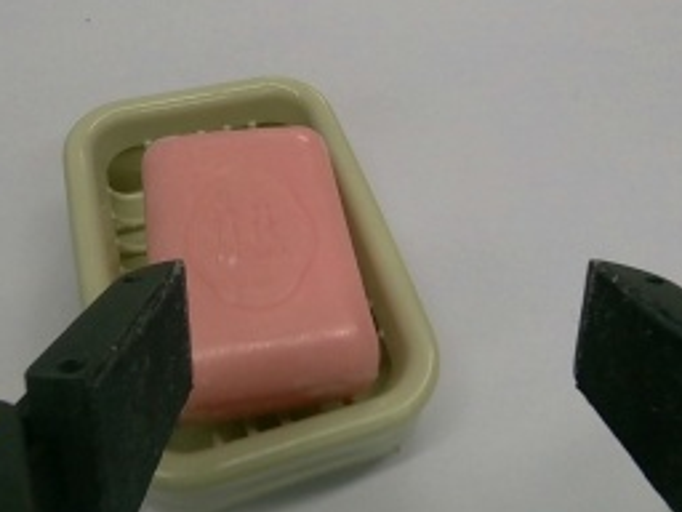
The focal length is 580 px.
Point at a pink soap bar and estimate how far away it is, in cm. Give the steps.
Pixel: (246, 217)
Opposite edges: (227, 130), (287, 409)
Size in the image = √((287 − 227)² + (409 − 130)²) = 285 px
Physical size ≈ 7.7 cm
Depth = focal length × physical size / size in the image = 580 × 7.7 / 285 = 15.7 cm
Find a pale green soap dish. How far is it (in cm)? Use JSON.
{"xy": [233, 460], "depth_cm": 13.1}
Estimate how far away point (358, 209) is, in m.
0.17
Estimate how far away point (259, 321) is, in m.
0.14
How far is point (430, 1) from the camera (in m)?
0.27
